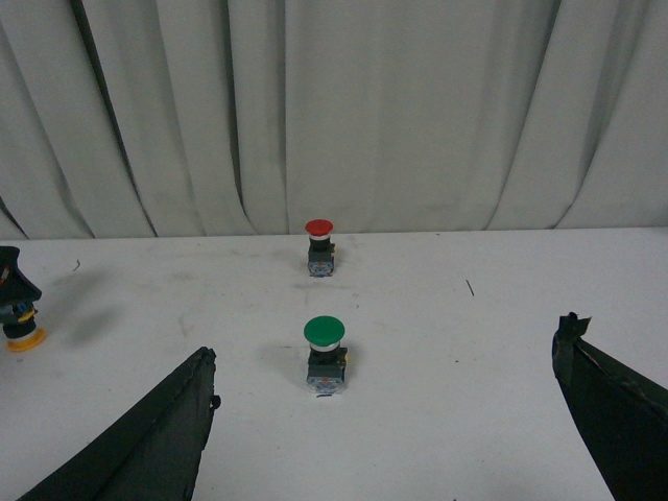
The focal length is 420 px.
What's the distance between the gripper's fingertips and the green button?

28.2cm

